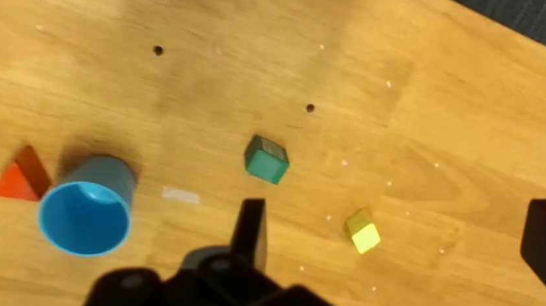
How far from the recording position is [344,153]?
0.53 metres

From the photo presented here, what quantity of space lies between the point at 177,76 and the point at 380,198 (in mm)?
262

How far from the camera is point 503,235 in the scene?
1.919 ft

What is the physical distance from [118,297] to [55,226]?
1.349ft

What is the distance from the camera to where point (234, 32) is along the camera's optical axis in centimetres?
47.8

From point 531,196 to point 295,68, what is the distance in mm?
335

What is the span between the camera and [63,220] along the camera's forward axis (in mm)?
486

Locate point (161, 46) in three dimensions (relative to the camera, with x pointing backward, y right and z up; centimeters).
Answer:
(-47.9, -10.6, 10.2)

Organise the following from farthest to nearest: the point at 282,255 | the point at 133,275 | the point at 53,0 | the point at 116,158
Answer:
the point at 282,255 > the point at 116,158 > the point at 53,0 > the point at 133,275

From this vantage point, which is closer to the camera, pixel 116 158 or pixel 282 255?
pixel 116 158

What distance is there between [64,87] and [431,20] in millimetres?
369

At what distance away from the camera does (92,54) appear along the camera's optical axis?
0.48 meters

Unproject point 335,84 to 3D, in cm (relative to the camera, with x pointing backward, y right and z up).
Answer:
(-50.1, 6.5, 7.1)

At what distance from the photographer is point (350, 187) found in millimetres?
545

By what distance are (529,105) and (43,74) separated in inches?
19.99

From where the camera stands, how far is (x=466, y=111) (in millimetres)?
519

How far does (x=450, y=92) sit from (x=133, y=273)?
18.49 inches

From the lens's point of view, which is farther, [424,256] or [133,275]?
[424,256]

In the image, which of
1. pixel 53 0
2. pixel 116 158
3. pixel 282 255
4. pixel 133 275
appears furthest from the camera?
pixel 282 255

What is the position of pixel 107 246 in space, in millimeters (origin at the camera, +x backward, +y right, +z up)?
(-472, -158, -91)

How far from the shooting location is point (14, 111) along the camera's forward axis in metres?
0.49

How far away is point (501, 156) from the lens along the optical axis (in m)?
0.54

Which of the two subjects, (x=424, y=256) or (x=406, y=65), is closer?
(x=406, y=65)
